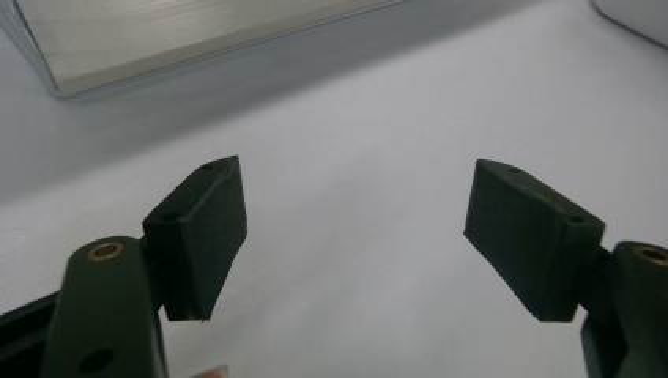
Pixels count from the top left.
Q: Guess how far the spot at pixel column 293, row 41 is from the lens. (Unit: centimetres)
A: 22.4
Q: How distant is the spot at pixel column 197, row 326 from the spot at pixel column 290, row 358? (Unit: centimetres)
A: 4.0
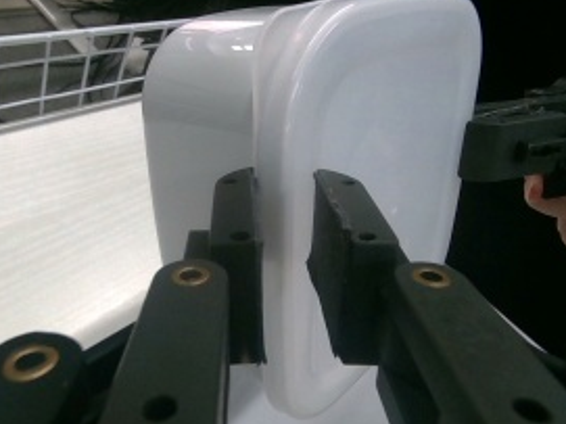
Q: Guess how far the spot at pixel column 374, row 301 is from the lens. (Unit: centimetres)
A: 8.3
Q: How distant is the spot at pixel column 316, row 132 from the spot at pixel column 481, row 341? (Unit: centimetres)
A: 7.4
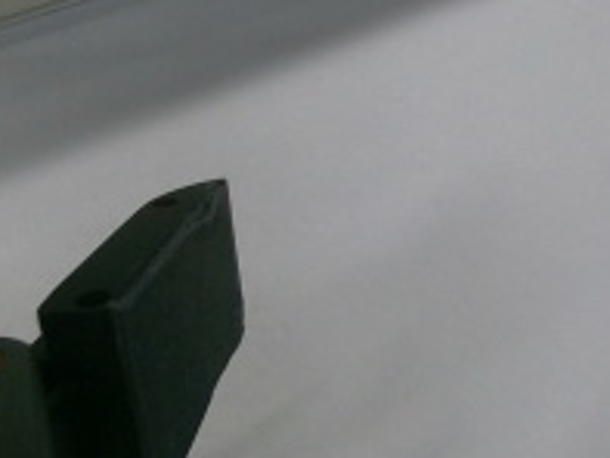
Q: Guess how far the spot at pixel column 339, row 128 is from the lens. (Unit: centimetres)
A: 19.1
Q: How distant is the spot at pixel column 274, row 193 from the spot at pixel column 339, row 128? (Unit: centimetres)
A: 2.8
